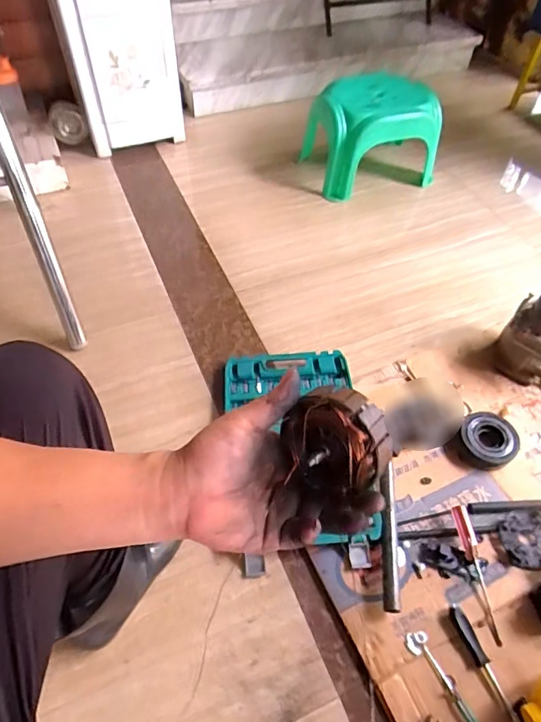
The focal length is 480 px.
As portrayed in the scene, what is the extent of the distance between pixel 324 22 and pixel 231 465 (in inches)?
89.67

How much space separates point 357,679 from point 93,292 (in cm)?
95.7

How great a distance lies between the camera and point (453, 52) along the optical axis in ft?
6.80

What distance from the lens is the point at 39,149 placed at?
1.35 meters

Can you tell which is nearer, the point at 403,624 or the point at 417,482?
the point at 403,624

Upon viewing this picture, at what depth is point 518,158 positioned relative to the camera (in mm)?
1758

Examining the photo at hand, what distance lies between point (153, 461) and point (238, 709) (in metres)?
0.53

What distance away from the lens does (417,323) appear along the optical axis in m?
1.12

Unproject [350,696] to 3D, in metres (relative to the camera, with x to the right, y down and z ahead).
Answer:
(0.113, 0.473, 0.675)

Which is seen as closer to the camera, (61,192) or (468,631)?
(468,631)

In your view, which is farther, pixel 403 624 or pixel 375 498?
pixel 403 624

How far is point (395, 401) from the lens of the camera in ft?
3.11

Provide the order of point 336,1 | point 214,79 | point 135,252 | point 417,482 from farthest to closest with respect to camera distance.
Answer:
point 336,1
point 214,79
point 135,252
point 417,482

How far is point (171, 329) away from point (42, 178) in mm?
621

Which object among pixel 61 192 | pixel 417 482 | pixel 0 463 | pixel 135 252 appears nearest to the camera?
pixel 0 463

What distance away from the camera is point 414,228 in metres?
1.36

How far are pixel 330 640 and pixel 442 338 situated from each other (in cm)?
67.2

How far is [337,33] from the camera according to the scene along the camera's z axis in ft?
6.73

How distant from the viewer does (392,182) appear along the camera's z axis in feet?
4.93

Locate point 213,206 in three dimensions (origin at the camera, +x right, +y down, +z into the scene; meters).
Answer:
(-0.168, -0.453, 1.407)

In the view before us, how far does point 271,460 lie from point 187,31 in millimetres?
2011

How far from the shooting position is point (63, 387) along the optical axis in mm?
445

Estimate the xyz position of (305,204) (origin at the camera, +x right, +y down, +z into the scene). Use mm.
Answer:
(103, -460, 1403)
